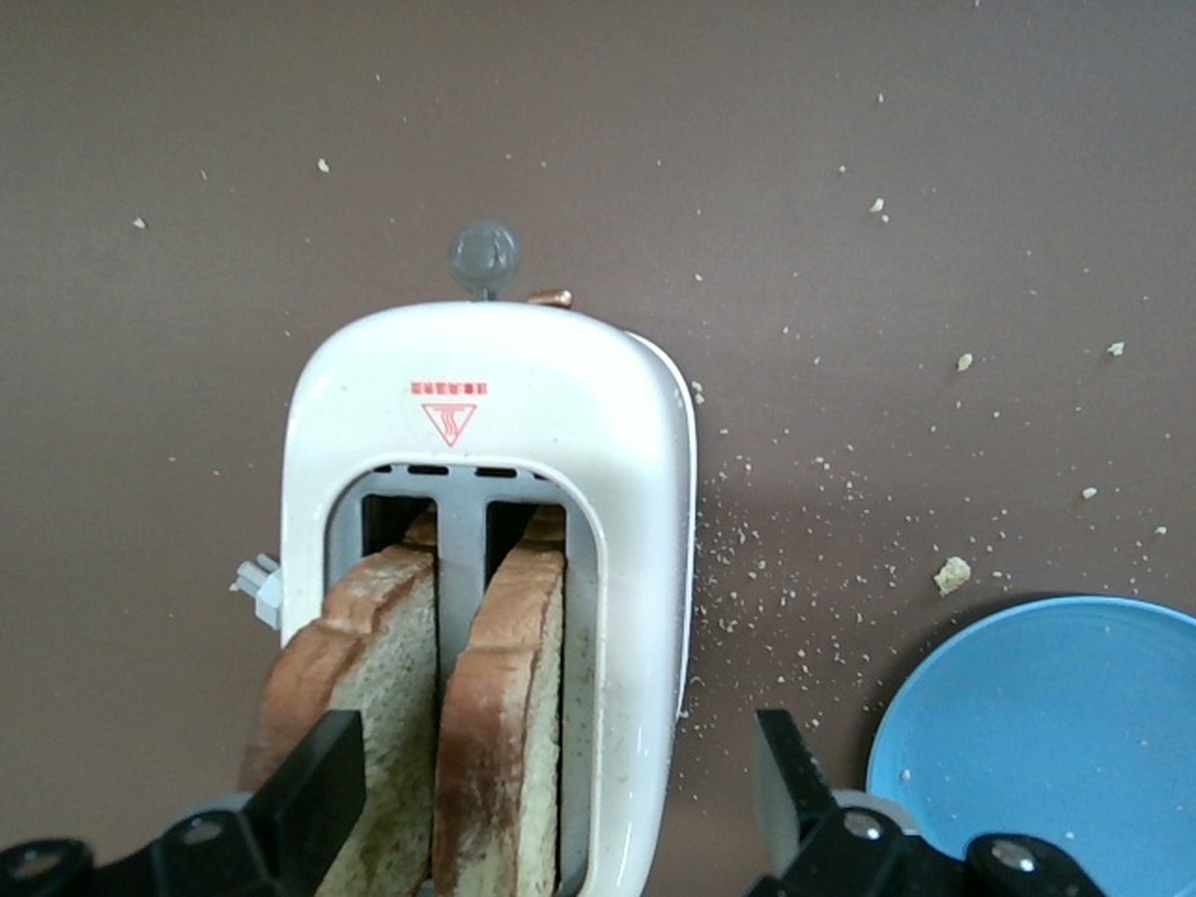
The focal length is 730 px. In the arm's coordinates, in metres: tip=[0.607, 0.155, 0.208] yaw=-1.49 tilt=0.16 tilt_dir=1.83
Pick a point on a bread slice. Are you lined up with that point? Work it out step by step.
Bread slice: at (499, 714)
Going straight down, the gripper lands at: (598, 641)
Error right in the image ≈ -0.012 m
Error up in the image ≈ 0.006 m, after correcting for the viewing angle (in raw pixels, the point is below the landing spot)
Image right, in the arm's axes = (cos(yaw), sin(yaw)) = (cos(-1.49), sin(-1.49)) = (0.081, -0.997)
Image up, in the arm's axes = (-sin(yaw), cos(yaw)) = (0.997, 0.081)
Move = error right × image right + error up × image up = -0.012 × (0.081, -0.997) + 0.006 × (0.997, 0.081) = (0.005, 0.012) m
New position = tip + move = (0.607, 0.155) + (0.005, 0.012) = (0.612, 0.167) m
Length of the move = √(0.005² + 0.012²) = 0.013 m
Lined up (within 0.02 m)? 0.013 < 0.02, so yes
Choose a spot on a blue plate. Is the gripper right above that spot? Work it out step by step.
Blue plate: at (1043, 727)
Going straight down, the gripper lands at: (598, 641)
Error right in the image ≈ 0.194 m
Error up in the image ≈ -0.097 m
Image right, in the arm's axes = (cos(yaw), sin(yaw)) = (cos(-1.49), sin(-1.49)) = (0.081, -0.997)
Image up, in the arm's axes = (-sin(yaw), cos(yaw)) = (0.997, 0.081)
Move = error right × image right + error up × image up = 0.194 × (0.081, -0.997) + (-0.097) × (0.997, 0.081) = (-0.081, -0.201) m
New position = tip + move = (0.607, 0.155) + (-0.081, -0.201) = (0.526, -0.046) m
Length of the move = √((-0.081)² + (-0.201)²) = 0.217 m
Lined up (within 0.02 m)? 0.217 ≥ 0.02, so no
